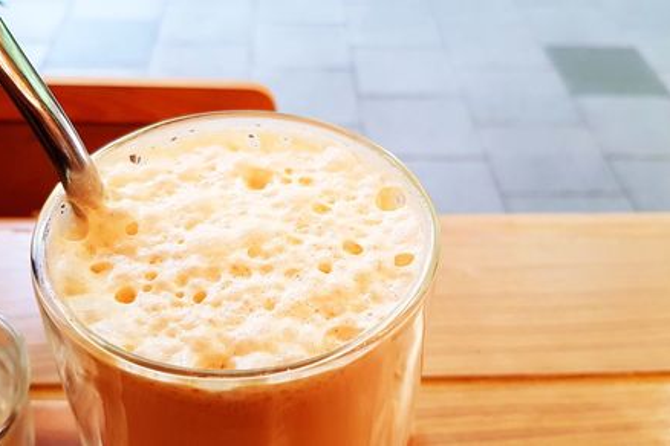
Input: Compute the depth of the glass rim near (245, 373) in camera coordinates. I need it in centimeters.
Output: 24.3cm.
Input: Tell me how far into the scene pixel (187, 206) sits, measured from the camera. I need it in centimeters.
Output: 28.5cm.
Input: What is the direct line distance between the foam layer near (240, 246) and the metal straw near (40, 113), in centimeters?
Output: 5.1cm.
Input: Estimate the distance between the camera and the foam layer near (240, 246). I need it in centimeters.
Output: 27.5cm.
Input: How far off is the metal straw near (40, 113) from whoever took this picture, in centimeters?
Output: 27.1cm.
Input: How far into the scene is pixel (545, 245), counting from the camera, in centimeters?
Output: 41.0cm.
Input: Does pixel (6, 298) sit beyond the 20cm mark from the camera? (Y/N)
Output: Y.
